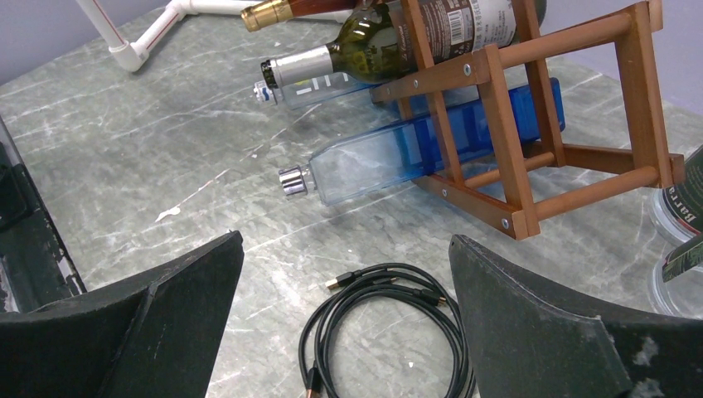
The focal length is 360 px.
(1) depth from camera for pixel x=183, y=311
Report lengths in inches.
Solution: 3.9 inches.
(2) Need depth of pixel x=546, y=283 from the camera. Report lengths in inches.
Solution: 3.6 inches.
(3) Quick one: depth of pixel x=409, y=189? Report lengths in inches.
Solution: 17.7 inches.
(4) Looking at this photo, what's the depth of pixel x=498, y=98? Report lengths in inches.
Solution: 8.7 inches.
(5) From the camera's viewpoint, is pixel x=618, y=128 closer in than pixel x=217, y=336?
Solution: No.
